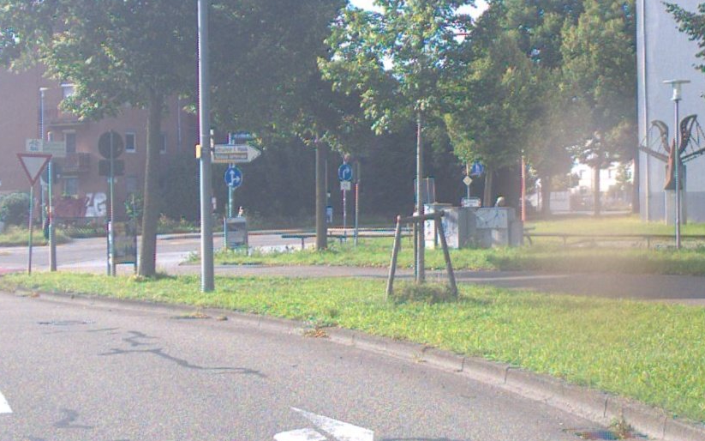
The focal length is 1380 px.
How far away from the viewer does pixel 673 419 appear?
9185 mm

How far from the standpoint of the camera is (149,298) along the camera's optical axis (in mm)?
22319

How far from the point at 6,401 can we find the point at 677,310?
9010 mm

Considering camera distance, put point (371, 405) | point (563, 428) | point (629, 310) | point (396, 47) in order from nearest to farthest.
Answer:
point (563, 428), point (371, 405), point (629, 310), point (396, 47)

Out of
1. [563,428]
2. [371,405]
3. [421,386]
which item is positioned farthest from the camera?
[421,386]

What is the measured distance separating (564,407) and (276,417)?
2163mm

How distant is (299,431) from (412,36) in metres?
10.5

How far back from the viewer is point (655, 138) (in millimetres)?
60031

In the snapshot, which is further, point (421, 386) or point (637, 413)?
point (421, 386)

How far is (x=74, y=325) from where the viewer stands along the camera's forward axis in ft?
60.7

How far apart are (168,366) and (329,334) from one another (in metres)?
3.48

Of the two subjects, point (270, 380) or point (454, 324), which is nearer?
point (270, 380)

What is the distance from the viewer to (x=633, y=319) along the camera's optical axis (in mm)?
16300

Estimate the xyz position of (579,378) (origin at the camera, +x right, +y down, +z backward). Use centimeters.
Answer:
(181, 120, -1095)

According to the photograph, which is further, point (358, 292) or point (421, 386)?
point (358, 292)

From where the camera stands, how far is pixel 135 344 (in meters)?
15.8

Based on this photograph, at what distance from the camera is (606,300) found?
18.7 meters

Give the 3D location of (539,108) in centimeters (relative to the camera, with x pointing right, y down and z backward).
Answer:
(1038, -594, -7636)

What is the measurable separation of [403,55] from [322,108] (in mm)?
20054

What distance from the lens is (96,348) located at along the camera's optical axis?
15140 millimetres

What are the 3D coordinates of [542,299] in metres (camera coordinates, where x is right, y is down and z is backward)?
(2.62, 1.04, -18.95)

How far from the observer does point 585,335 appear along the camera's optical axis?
14.4m

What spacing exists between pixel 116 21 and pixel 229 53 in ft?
6.89
